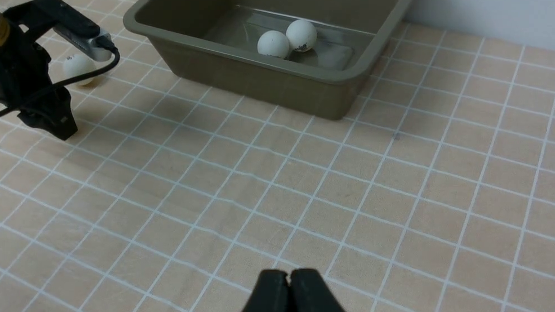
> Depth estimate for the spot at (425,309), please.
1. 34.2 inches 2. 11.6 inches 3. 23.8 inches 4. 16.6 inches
4.
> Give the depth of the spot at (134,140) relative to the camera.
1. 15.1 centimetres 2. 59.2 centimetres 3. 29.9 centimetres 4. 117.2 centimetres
2.
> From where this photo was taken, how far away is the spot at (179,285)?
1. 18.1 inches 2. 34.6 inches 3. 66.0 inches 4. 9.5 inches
1.
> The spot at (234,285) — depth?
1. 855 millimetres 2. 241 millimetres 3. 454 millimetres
3.
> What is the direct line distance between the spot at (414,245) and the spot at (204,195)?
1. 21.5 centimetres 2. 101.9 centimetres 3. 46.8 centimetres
1.
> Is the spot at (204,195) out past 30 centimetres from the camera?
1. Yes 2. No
1.
